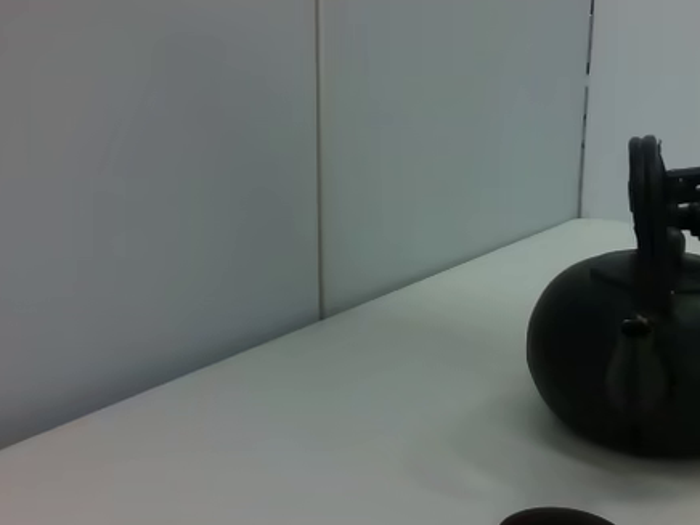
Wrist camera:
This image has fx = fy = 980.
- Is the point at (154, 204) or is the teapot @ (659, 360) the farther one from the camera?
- the point at (154, 204)
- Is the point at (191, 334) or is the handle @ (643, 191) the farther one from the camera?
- the point at (191, 334)
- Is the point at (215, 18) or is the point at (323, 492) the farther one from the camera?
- the point at (215, 18)
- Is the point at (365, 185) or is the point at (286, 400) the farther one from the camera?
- the point at (365, 185)
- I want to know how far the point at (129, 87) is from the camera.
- about 541 mm
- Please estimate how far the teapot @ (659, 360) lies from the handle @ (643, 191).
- about 84 mm
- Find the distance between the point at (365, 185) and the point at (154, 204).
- about 194 mm
